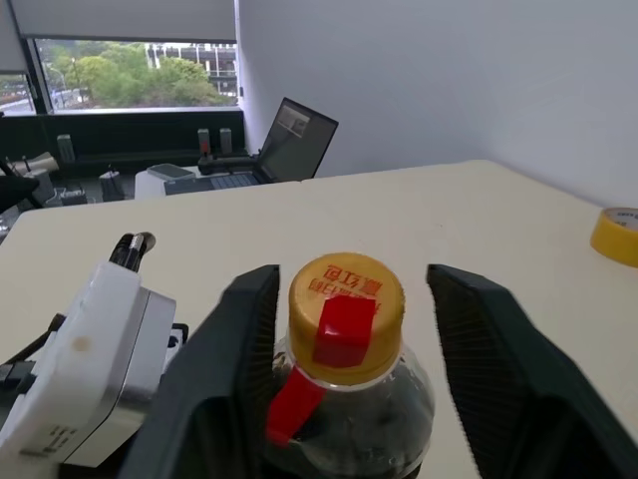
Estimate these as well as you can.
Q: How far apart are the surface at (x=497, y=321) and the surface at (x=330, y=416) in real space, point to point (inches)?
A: about 1.7 inches
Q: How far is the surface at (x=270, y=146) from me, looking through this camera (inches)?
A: about 38.5 inches
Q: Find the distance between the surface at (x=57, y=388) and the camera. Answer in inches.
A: about 3.3 inches
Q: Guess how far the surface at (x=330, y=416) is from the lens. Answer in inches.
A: about 3.5 inches
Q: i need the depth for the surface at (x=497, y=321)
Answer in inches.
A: about 2.8 inches
